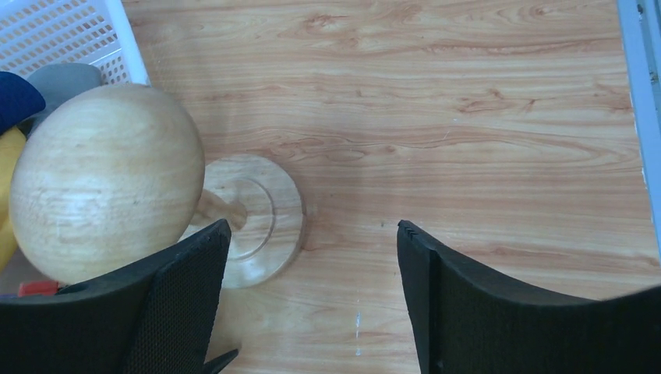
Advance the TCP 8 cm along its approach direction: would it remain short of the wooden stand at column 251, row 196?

Yes

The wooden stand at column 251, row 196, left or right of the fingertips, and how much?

Roughly 8.0 cm to the left for the wooden stand at column 251, row 196.

